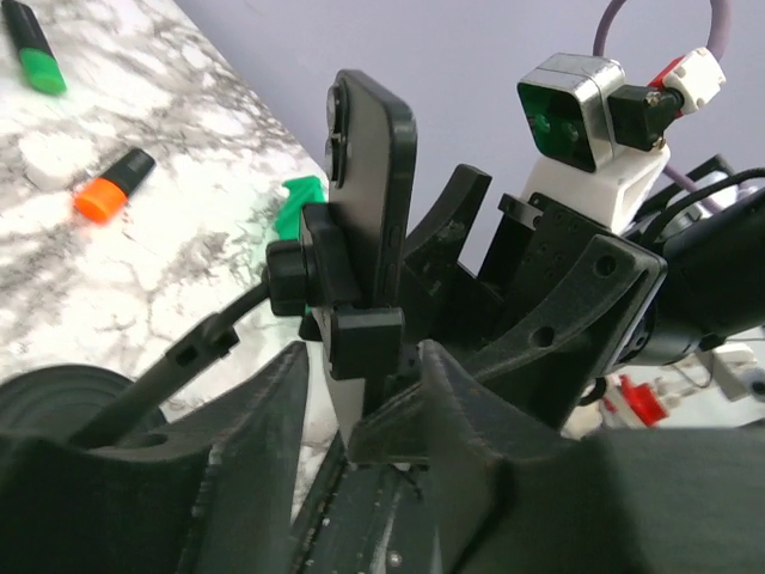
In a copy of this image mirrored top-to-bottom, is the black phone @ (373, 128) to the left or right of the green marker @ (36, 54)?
right
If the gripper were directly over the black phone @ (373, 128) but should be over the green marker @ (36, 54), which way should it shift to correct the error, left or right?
left
